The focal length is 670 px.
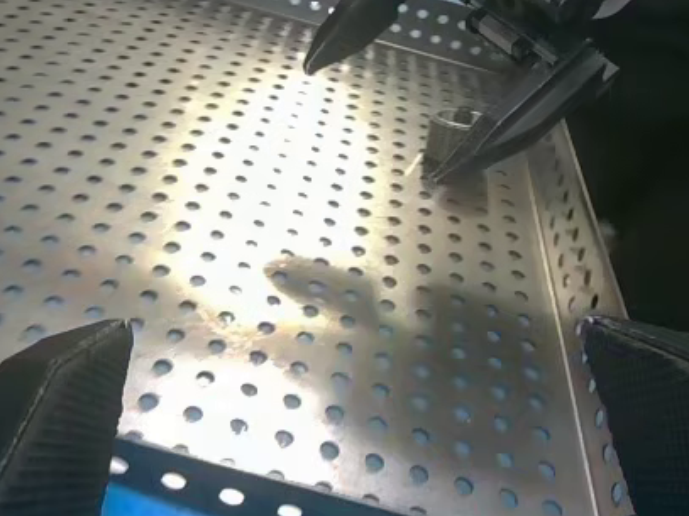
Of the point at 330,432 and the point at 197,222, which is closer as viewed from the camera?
the point at 330,432

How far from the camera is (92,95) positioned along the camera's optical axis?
34.2 centimetres

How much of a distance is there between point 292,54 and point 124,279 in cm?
24.5

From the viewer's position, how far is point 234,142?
0.338m

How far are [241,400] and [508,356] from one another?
0.368 ft

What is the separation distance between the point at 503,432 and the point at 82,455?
185 mm

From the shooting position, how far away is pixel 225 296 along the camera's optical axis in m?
0.252

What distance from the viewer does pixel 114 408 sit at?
0.305 feet

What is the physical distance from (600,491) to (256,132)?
235 millimetres

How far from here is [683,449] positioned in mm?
80

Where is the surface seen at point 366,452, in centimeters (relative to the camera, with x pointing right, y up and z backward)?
(0.7, -6.3, -21.4)

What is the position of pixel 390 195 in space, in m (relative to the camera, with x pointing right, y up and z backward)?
(0.022, 0.031, -0.336)

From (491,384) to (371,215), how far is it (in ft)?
0.338

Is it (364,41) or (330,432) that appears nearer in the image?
(330,432)

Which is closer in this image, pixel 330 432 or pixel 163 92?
pixel 330 432

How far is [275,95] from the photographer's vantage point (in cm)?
39.0

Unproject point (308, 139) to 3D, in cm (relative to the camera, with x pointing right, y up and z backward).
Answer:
(-2.0, 6.4, -36.0)

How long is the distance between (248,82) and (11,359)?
33.7 cm

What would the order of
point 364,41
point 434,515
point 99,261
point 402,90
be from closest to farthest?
point 434,515 → point 99,261 → point 364,41 → point 402,90

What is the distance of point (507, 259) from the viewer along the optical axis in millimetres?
319

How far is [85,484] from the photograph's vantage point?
0.257ft

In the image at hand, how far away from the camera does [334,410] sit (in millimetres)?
225

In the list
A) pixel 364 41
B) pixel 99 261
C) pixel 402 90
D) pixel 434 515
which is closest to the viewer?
pixel 434 515
